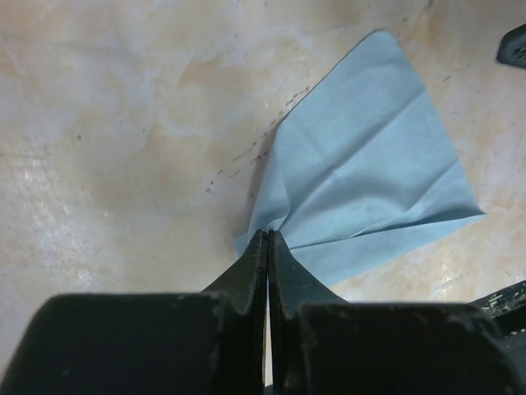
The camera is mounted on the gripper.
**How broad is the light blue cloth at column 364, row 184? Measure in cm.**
11.2 centimeters

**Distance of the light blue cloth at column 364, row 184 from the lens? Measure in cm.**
17.0 centimeters

